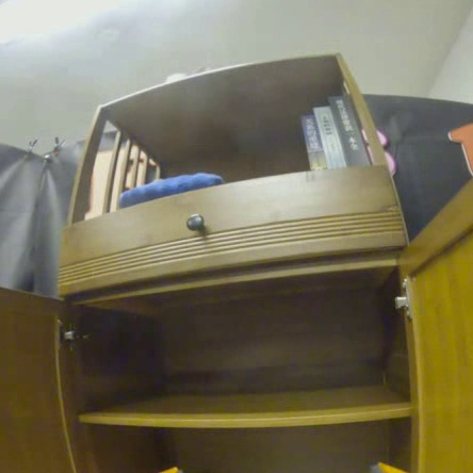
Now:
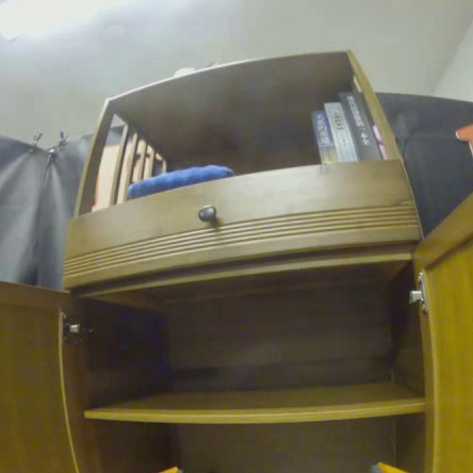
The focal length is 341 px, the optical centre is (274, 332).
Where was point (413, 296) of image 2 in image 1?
[399, 302]
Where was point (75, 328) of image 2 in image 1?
[69, 335]
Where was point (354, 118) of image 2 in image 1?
[343, 123]
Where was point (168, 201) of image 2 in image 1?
[159, 210]
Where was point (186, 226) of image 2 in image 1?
[176, 234]
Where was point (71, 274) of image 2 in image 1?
[66, 282]
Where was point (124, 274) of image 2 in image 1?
[116, 282]
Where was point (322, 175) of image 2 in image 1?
[308, 182]
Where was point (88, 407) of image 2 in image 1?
[84, 411]
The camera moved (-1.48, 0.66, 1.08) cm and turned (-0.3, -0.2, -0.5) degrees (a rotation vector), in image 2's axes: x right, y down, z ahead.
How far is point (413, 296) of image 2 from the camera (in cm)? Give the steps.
In image 1: (399, 302)
Lens distortion: too large to triangulate
Estimated depth: about 41.2 cm
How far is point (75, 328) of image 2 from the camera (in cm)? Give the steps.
In image 1: (69, 335)
Lens distortion: too large to triangulate
Estimated depth: about 51.6 cm
